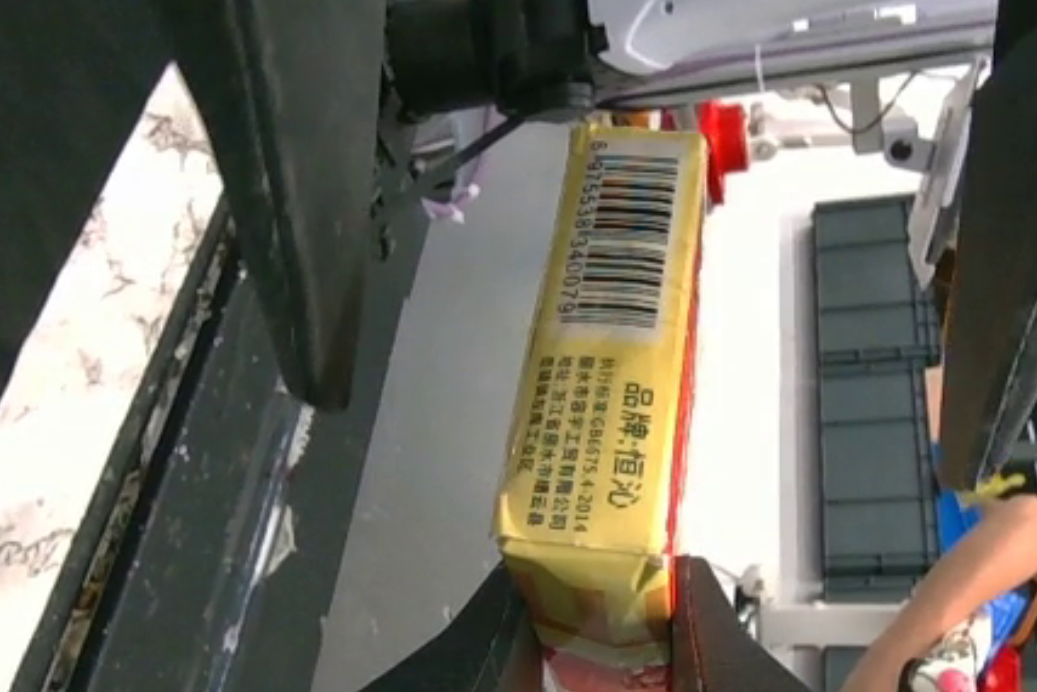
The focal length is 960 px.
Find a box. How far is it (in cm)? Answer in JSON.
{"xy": [603, 409], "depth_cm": 11.1}
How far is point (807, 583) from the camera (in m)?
2.477
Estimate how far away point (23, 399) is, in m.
0.301
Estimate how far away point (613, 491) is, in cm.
10.7
